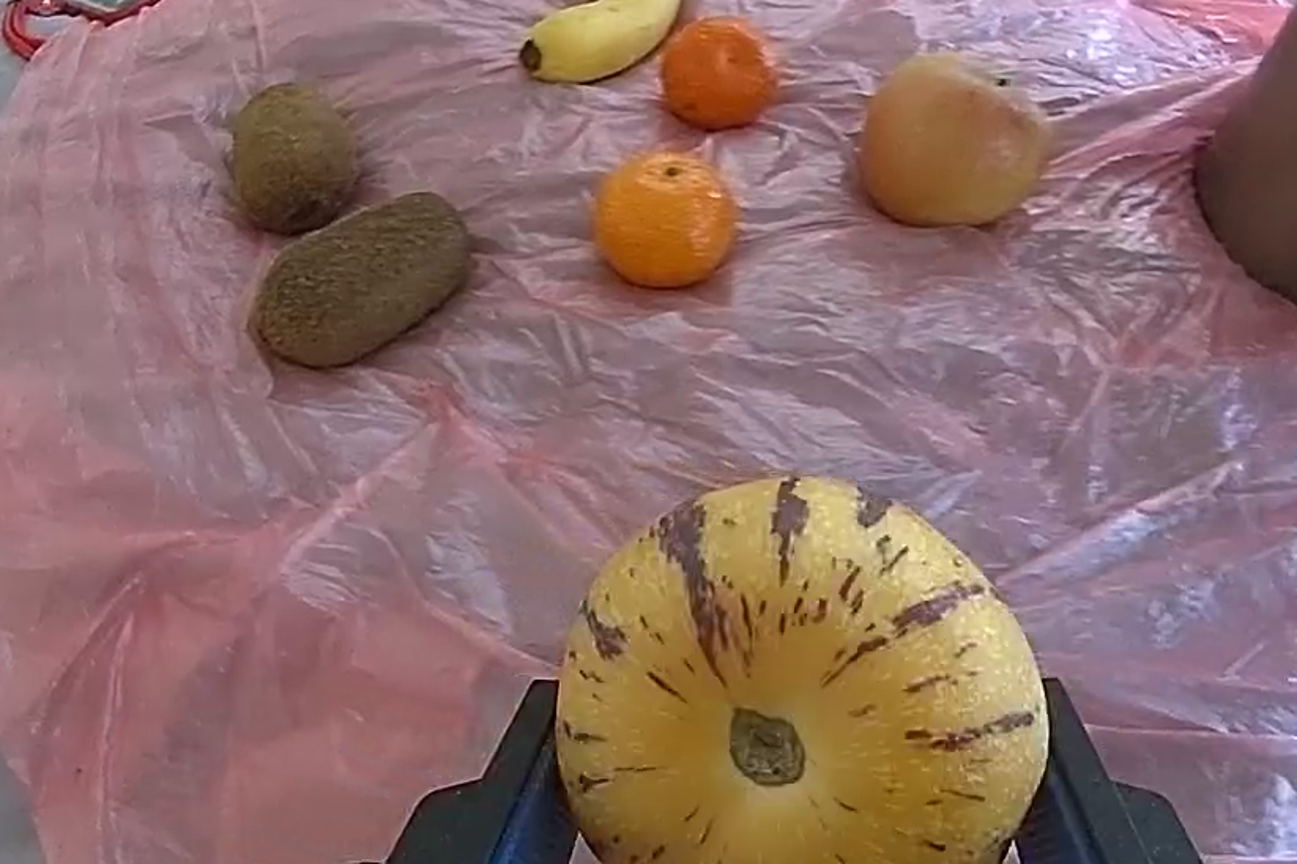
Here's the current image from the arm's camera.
If y counts upward from the bottom of the image, does max(y of the yellow purple-striped melon, y of the apple) equal the y of the yellow purple-striped melon?
no
A rope from the camera is just long enough to reach the yellow purple-striped melon. Would it reach the apple too?
no
In top-left-origin pixel coordinates, is the y of the apple minus the y of the yellow purple-striped melon positive or negative?
negative
Sliding the camera sideways to get the apple out of the shot quickest, which way should it move, left or right?
left
Would the yellow purple-striped melon need a longer hook than the apple to pull it in to the camera?
no
